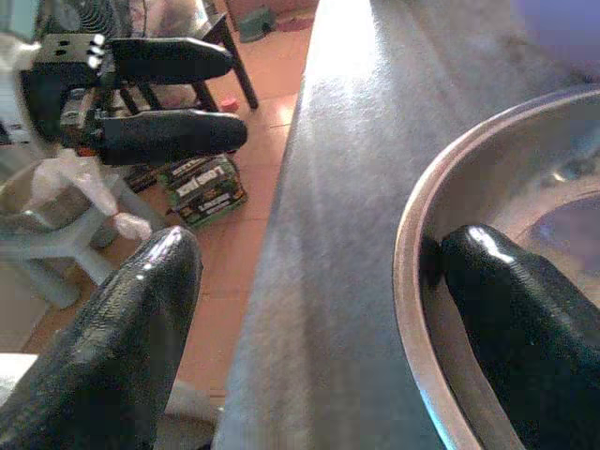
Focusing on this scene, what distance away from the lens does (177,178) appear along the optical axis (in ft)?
3.59

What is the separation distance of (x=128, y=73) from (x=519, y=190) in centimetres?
23.2

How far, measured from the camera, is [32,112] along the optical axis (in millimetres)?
206

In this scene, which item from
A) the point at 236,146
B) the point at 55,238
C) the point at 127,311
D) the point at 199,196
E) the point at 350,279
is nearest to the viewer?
the point at 127,311

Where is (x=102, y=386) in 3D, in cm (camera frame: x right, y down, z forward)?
(-2.9, 2.5, 5.6)

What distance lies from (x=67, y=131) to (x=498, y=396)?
0.19m

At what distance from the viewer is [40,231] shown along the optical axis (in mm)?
934

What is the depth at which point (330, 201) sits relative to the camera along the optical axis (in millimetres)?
147

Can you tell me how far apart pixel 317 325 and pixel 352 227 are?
1.52 inches

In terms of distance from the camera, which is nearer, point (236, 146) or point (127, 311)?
point (127, 311)

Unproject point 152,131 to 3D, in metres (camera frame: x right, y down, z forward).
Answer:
(-0.071, -0.041, 0.181)

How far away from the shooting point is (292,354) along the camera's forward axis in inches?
4.29

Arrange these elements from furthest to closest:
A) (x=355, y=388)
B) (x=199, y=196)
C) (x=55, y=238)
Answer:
(x=199, y=196) → (x=55, y=238) → (x=355, y=388)

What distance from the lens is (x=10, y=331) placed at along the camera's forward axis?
1.01 meters

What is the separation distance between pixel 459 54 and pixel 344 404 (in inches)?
7.09

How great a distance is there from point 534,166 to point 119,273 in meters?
0.12

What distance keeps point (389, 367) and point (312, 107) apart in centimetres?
13.9

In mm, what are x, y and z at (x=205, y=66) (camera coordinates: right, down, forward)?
(-65, -106, 263)

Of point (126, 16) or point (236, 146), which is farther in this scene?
point (126, 16)

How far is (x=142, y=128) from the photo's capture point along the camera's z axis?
18.0cm

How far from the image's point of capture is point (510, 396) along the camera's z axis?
2.81 inches

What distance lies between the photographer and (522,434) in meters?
0.07

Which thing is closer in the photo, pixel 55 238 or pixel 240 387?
pixel 240 387
